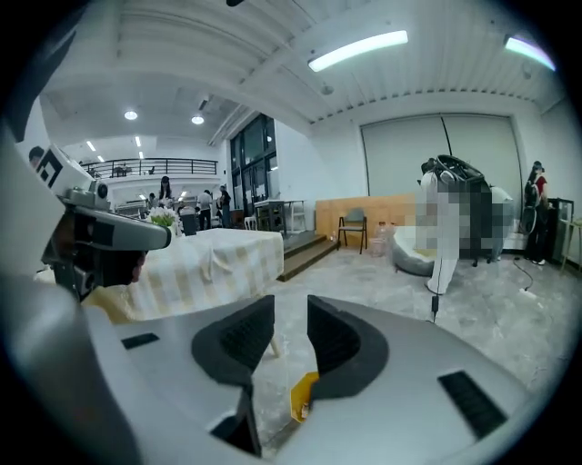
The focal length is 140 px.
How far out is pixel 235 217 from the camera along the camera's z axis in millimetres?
5860

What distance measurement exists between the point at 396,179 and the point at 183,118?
776.1cm

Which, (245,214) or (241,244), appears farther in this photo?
(245,214)

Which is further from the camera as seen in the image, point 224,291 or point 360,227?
point 360,227

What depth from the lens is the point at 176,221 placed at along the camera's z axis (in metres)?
0.682

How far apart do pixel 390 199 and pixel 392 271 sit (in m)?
1.381

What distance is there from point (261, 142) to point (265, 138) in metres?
0.279

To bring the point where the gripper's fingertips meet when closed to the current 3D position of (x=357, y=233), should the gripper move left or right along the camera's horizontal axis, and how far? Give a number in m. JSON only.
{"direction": "right", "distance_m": 1.404}

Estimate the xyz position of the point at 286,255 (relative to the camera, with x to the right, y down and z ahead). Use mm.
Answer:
(-35, 416, 2058)

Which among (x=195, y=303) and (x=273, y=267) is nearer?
(x=195, y=303)

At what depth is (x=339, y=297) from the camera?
1162mm

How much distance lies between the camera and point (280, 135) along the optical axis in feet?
11.685

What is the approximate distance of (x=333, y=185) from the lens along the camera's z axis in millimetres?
2915

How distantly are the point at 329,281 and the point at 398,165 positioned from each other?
8.294 feet

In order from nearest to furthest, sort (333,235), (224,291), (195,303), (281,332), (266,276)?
(195,303) < (224,291) < (266,276) < (281,332) < (333,235)

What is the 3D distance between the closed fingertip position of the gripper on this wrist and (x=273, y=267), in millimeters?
429

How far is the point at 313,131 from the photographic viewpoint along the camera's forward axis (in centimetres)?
291.9

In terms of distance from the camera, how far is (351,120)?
228.1 cm

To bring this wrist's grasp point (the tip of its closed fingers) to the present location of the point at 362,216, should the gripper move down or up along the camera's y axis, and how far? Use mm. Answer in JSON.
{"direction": "up", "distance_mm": 279}

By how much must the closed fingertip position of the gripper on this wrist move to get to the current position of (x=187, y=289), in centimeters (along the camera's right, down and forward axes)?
(-27.9, 12.0, 21.0)

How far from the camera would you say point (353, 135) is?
7.874 feet

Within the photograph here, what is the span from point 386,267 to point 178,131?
8.708 meters

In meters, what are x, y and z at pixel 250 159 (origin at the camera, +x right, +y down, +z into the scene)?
(-1.578, -2.824, 5.148)

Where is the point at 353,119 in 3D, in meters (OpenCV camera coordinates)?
(1.332, -2.269, 2.248)

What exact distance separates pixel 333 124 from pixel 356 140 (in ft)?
2.250

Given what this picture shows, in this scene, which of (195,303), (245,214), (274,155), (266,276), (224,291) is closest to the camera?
(195,303)

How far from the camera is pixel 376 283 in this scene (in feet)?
4.170
